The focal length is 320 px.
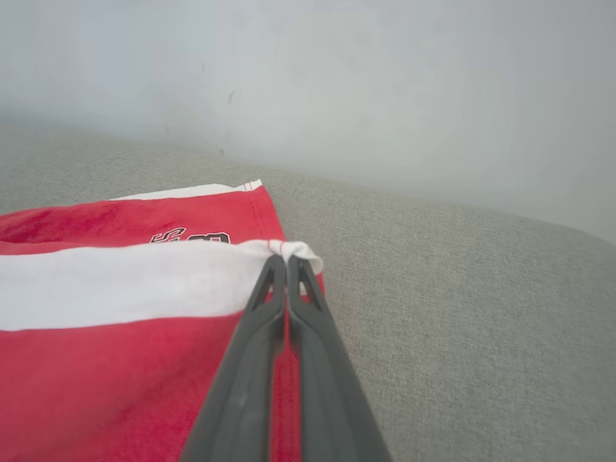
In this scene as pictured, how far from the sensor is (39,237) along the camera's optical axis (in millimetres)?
241

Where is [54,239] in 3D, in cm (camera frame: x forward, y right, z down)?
(24.3, -20.4, 0.6)

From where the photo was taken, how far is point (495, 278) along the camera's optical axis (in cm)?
25.3

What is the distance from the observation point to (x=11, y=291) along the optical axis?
0.199 meters

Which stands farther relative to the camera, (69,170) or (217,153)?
(217,153)

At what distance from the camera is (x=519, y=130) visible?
1.200 feet

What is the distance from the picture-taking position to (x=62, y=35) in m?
0.422

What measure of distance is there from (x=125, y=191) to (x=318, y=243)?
0.194 meters

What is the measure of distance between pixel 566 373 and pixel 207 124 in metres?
0.479

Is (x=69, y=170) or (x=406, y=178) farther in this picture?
(x=406, y=178)

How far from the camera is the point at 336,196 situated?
12.43 inches

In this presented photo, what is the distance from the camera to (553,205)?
41.1 centimetres

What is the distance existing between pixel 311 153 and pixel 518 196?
279 mm

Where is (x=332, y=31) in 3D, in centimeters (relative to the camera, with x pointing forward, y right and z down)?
(35.0, 2.6, -21.3)

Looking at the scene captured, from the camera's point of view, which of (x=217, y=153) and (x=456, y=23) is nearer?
(x=456, y=23)

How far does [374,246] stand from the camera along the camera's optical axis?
10.50 inches

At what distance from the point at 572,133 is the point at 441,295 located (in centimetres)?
27.5

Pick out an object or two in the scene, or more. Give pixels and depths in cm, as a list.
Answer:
- pale wall (400,77): 36.2 cm
- garment (47,371): 17.1 cm
